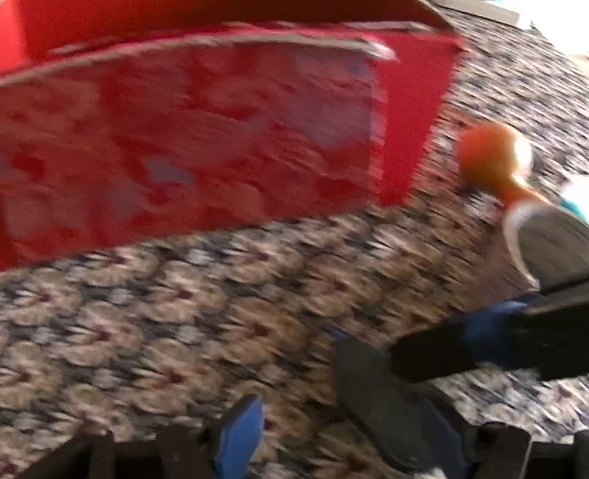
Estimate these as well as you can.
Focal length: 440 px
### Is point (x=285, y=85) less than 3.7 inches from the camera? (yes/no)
No.

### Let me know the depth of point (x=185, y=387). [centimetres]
20.1 centimetres.

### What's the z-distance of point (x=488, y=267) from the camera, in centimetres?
22.5 centimetres.

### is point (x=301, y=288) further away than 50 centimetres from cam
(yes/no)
No.

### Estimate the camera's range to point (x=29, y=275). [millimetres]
237 millimetres.

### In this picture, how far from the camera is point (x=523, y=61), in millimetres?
509 millimetres.

